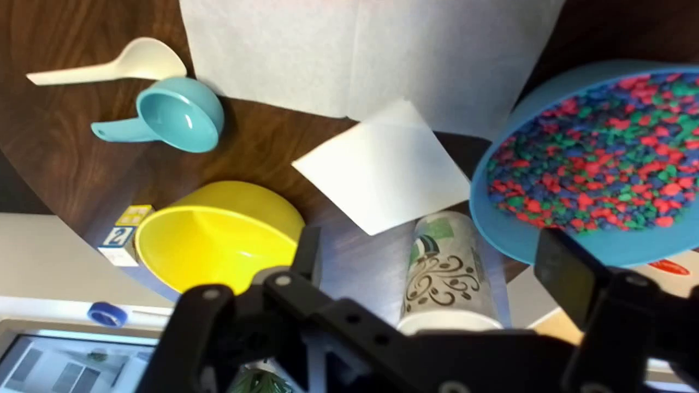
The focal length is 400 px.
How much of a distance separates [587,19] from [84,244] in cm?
144.1

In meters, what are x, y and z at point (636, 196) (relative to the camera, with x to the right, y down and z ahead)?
(0.207, -0.001, 0.292)

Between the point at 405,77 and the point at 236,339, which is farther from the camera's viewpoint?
the point at 405,77

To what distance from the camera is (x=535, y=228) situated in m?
0.326

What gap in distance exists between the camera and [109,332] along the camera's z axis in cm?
120.4

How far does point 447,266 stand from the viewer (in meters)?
0.327

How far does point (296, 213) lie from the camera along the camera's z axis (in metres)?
0.392

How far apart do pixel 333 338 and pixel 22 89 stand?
39.2 centimetres

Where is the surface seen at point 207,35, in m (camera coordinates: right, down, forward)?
(-0.102, -0.114, 0.280)

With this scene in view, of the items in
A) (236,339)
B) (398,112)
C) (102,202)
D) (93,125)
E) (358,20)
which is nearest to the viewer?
(236,339)

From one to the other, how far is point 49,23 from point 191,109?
11.2 cm

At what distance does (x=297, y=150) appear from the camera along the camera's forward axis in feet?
1.139

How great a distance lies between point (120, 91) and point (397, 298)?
37.8cm

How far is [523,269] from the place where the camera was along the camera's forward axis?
17.57 inches

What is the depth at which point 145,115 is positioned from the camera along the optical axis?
30.3 centimetres

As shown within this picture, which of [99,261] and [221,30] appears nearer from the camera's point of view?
[221,30]

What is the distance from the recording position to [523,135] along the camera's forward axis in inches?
10.55

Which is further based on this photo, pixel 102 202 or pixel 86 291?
pixel 86 291

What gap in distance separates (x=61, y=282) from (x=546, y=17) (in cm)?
138.5

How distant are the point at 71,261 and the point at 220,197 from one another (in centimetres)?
116.8

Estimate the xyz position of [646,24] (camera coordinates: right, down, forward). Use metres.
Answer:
(0.176, -0.104, 0.241)

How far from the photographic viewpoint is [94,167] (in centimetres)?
39.9

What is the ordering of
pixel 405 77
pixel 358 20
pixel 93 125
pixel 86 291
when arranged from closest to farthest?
1. pixel 358 20
2. pixel 405 77
3. pixel 93 125
4. pixel 86 291
